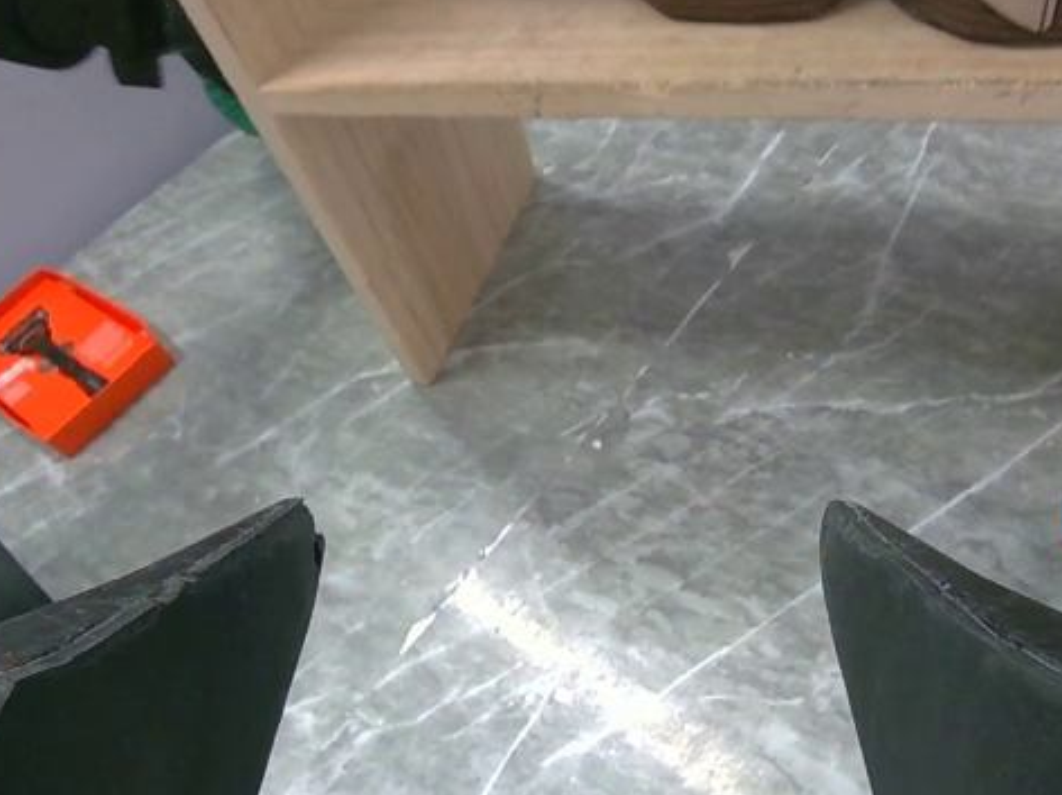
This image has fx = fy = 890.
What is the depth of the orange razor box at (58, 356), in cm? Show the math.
True size ≈ 10.6 cm
Endpoints: (3, 412), (113, 303)
Apparent size = √((113 - 3)² + (412 - 303)²) = 155 px
Depth = focal length · true size / apparent size = 890 · 10.6 / 155 = 60.9 cm
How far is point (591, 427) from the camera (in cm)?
50.6
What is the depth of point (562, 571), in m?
0.46
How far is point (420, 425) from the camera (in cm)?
53.6
